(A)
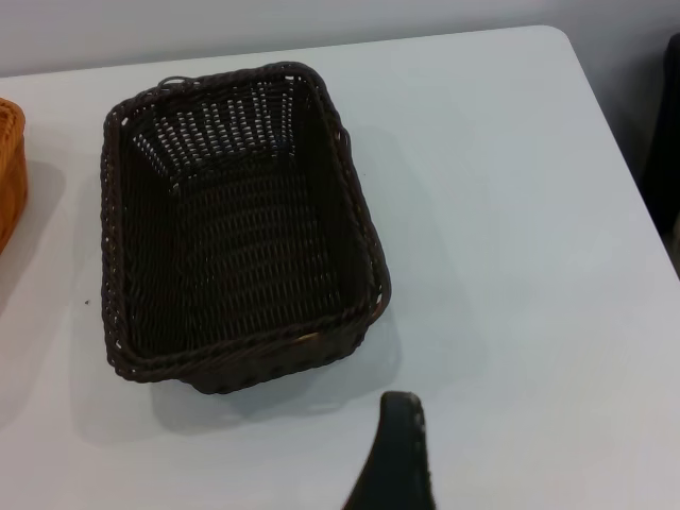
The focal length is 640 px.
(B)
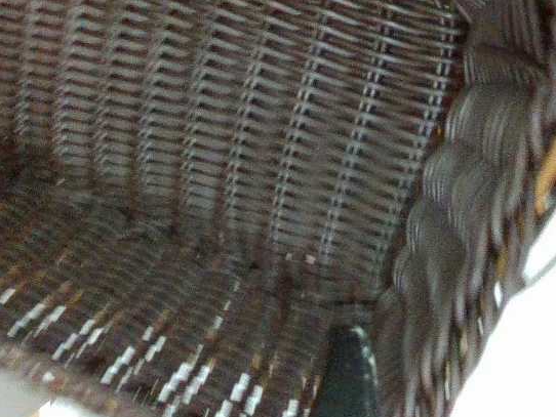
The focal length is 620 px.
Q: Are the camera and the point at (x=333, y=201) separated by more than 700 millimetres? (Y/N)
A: N.
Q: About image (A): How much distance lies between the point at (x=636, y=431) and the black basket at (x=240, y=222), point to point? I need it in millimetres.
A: approx 390 millimetres
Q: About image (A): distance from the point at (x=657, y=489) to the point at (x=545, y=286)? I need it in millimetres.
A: Straight line: 185 millimetres.
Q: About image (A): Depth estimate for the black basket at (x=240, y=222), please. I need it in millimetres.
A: About 634 millimetres.
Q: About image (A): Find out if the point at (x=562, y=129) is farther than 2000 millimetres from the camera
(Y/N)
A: N.
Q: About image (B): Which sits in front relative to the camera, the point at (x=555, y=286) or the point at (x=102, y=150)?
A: The point at (x=555, y=286) is in front.
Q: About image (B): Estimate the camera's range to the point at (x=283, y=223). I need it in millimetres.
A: It's 373 millimetres away.
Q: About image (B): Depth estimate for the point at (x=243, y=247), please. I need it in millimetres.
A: I'd estimate 382 millimetres.
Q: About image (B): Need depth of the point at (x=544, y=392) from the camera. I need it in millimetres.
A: 352 millimetres or so.
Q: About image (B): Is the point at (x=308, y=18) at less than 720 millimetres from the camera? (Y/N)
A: Y.
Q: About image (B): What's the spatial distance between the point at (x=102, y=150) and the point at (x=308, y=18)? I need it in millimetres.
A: About 154 millimetres.
